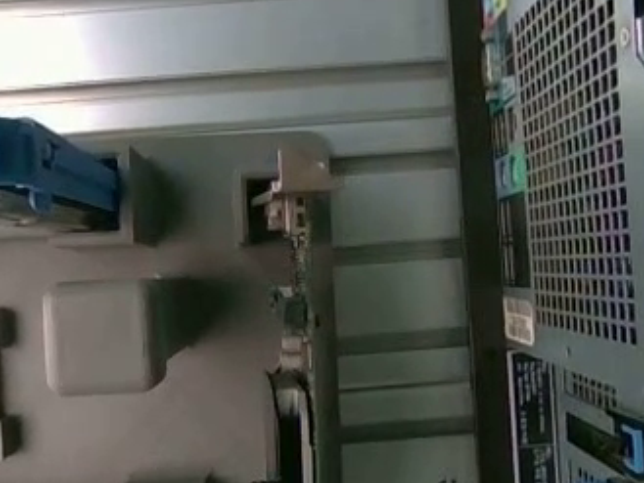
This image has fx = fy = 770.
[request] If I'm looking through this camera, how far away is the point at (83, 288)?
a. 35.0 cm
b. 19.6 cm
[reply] b. 19.6 cm
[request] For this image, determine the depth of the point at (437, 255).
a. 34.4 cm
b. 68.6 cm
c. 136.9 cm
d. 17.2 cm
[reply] a. 34.4 cm
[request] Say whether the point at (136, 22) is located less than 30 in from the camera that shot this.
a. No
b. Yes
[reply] b. Yes
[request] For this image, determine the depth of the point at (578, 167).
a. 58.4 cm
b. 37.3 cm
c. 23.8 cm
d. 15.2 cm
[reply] c. 23.8 cm
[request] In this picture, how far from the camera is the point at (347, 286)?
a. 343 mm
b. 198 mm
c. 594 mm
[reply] a. 343 mm
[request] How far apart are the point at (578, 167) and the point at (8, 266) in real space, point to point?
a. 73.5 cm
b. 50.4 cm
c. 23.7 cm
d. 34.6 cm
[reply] c. 23.7 cm
